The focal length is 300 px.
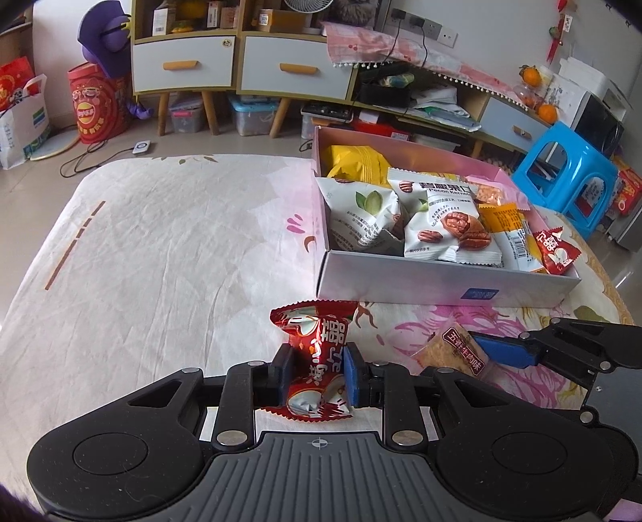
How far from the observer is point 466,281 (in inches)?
7.41

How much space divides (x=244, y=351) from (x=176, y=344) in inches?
1.69

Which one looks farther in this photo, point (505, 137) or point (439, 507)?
point (505, 137)

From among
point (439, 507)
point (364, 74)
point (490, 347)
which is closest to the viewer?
point (439, 507)

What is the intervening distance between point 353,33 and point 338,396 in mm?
1033

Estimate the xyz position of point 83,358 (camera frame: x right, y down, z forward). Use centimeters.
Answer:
(-14.9, 5.0, 13.9)

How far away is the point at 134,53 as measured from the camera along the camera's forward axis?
61.7 cm

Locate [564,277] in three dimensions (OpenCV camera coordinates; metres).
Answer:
(0.210, 0.000, 0.196)

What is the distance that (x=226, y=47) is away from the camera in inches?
27.03

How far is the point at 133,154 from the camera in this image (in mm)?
813

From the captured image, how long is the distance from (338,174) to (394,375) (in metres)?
0.168

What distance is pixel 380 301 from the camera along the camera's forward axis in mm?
205

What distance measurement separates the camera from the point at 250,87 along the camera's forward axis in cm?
81.7

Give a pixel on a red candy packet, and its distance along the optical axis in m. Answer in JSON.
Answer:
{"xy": [313, 353], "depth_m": 0.139}

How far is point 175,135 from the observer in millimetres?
930

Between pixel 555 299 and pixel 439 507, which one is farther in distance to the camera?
pixel 555 299

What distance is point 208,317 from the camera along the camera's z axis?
0.585 ft

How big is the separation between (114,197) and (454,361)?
1.027ft
